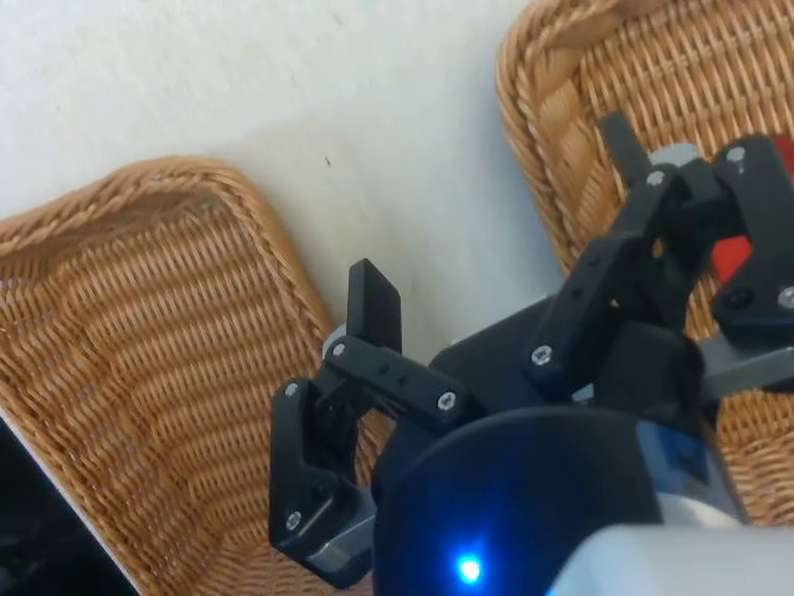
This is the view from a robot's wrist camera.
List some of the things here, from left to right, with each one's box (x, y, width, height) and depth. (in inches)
brown wicker basket: [0, 158, 331, 438], 17.4 in
brown wicker basket: [497, 0, 297, 524], 13.1 in

